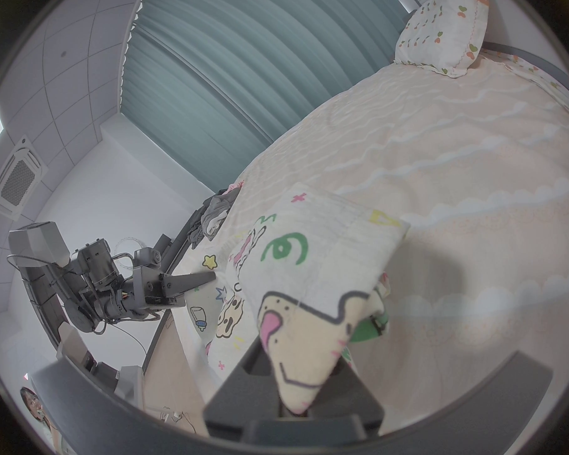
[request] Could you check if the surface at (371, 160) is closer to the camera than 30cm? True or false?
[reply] true
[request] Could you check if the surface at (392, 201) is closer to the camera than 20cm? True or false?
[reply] true
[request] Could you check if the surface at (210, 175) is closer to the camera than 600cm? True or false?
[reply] true
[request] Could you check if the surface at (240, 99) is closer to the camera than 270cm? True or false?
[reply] true
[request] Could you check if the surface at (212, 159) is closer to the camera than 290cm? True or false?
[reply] true
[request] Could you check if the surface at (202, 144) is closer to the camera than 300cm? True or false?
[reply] true
